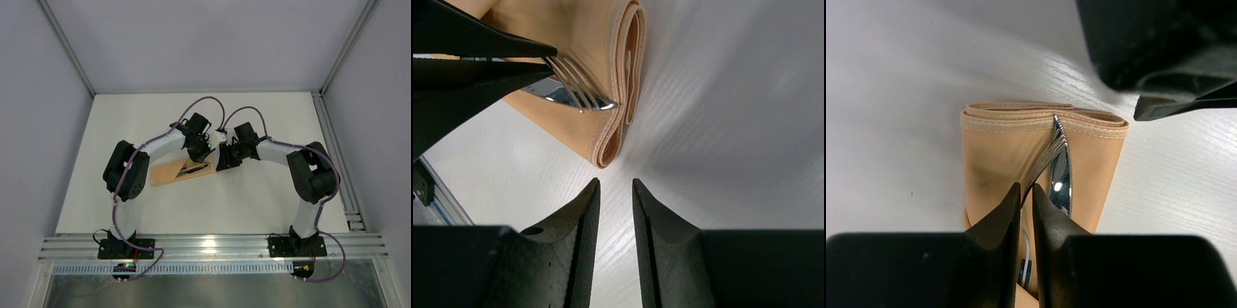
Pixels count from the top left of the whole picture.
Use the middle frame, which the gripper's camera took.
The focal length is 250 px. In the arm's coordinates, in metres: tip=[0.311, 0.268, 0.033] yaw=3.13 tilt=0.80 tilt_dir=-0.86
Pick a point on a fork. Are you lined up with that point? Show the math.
Fork: pixel (578, 93)
Where the gripper would land if lowered straight down: (630, 175)
Offset right in the image ≈ -0.018 m
Offset up in the image ≈ 0.052 m
Image right, in the arm's axes = (cos(yaw), sin(yaw)) = (cos(3.13), sin(3.13)) = (-1.000, 0.012)
Image up, in the arm's axes = (-sin(yaw), cos(yaw)) = (-0.012, -1.000)
Move = offset right * image right + offset up * image up = -0.018 * (-1.000, 0.012) + 0.052 * (-0.012, -1.000) = (0.017, -0.052) m
Target = tip + move = (0.311, 0.268) + (0.017, -0.052) = (0.328, 0.216) m
Length of the move = sqrt(0.017^2 + (-0.052)^2) = 0.055 m
Lined up (within 0.02 m)? 0.055 >= 0.02, so no
